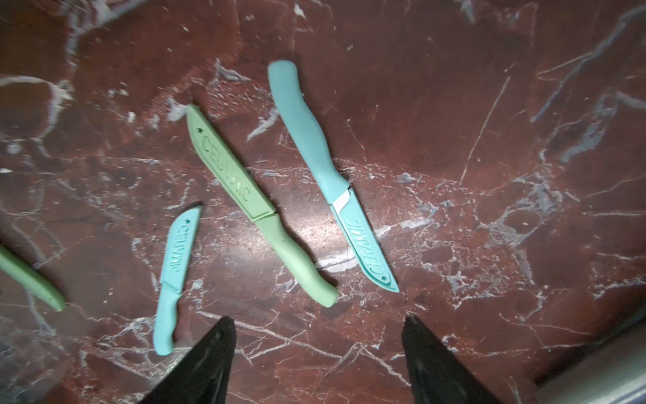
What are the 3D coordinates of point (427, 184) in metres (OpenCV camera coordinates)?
(0.074, -0.009, 0.152)

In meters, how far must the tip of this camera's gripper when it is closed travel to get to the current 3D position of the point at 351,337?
0.14

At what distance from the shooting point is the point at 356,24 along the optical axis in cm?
12.7

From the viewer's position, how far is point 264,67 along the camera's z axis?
0.14 meters

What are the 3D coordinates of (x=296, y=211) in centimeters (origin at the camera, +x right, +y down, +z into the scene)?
(-1.5, 0.9, 17.2)

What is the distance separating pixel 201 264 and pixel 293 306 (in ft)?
0.29

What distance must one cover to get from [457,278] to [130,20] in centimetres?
27.7

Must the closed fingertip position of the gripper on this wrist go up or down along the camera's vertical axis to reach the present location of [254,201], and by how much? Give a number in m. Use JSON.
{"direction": "up", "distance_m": 0.048}

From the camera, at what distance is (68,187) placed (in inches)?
7.55

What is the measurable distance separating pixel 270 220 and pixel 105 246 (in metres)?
0.17

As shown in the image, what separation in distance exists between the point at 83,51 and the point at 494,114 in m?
0.27

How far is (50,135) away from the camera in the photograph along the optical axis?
0.18 meters

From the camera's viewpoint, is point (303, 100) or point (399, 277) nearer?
point (303, 100)

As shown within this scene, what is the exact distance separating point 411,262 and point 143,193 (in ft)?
0.72

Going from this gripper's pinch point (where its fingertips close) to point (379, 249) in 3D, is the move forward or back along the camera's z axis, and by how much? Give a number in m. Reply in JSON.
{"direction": "forward", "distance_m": 0.074}

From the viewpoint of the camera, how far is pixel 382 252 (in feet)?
0.56

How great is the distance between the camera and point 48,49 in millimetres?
155

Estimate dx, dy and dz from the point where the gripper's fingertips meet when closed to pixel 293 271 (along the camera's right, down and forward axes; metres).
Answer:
(-0.019, 0.002, 0.083)

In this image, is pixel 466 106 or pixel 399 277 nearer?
pixel 466 106

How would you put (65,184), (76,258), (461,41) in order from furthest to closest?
(76,258)
(65,184)
(461,41)

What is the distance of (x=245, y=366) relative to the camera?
0.24 m

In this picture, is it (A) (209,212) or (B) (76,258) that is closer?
(A) (209,212)

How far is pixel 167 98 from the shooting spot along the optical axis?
6.11 inches

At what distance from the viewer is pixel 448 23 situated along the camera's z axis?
0.12m

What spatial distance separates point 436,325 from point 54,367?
1.514ft

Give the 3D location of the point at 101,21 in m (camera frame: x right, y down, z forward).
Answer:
(-0.137, -0.105, 0.144)

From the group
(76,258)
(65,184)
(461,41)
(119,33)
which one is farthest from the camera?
(76,258)
